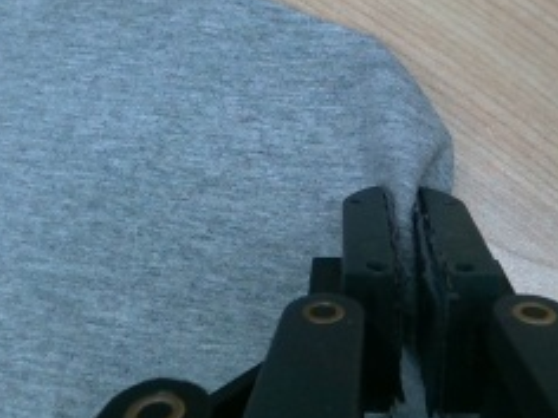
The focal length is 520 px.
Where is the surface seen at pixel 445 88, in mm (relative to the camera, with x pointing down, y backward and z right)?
(-29, -118, 40)

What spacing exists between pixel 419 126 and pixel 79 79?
69 millimetres

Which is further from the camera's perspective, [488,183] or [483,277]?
[488,183]

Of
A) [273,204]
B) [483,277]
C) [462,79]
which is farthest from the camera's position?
[462,79]

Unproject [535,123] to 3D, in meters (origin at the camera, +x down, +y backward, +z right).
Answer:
(-0.020, -0.112, 0.060)

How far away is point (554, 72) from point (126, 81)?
3.77 inches

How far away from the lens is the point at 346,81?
0.316 ft

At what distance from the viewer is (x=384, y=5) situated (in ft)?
0.414

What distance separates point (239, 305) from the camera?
0.093 m

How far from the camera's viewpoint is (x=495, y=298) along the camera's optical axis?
7.0 cm

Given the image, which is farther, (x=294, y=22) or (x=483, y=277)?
(x=294, y=22)

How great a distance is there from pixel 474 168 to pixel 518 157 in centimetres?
1.1

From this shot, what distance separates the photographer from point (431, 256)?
0.255 ft

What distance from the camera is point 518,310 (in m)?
0.066

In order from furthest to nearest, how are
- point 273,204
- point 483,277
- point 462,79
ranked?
point 462,79 → point 273,204 → point 483,277

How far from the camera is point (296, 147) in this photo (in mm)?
96

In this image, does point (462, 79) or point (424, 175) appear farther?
point (462, 79)

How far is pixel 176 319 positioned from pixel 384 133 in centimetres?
5.0

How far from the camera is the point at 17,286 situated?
0.101 m

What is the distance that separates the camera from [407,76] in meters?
0.093

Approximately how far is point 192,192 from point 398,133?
3.9 cm

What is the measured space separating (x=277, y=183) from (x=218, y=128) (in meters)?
0.016

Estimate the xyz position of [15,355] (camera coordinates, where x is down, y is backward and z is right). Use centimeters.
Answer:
(2.6, -9.8, -4.6)
